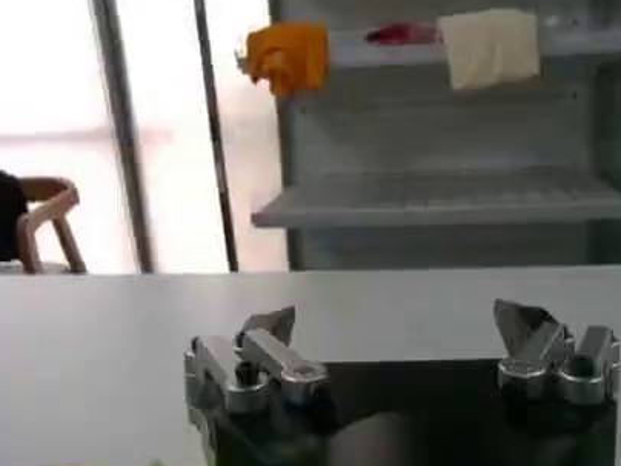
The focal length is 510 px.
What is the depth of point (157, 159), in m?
1.870
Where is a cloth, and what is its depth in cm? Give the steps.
Location: (491, 37)
Edge pixels: (447, 54), (537, 40)
Apparent size = √((537 − 447)² + (54 − 40)²) = 91 px
Physical size ≈ 18.8 cm
Distance from the camera = focal length × physical size / apparent size = 510 × 18.8 / 91 = 105.4 cm
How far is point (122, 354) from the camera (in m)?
0.478
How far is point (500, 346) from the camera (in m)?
0.452
